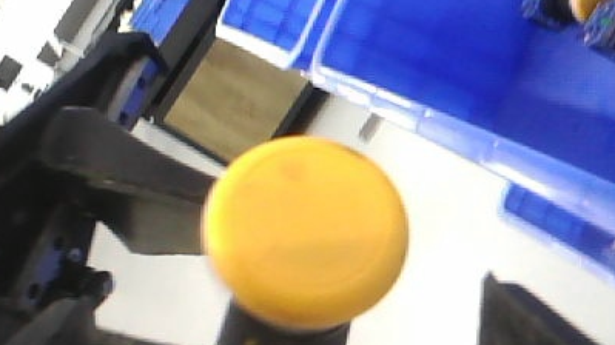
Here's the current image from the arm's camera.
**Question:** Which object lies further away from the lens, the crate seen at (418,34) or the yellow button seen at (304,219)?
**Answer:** The crate.

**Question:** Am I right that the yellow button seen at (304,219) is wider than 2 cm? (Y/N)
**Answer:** Y.

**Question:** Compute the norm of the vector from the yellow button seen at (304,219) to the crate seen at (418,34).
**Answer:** 48.1 cm.

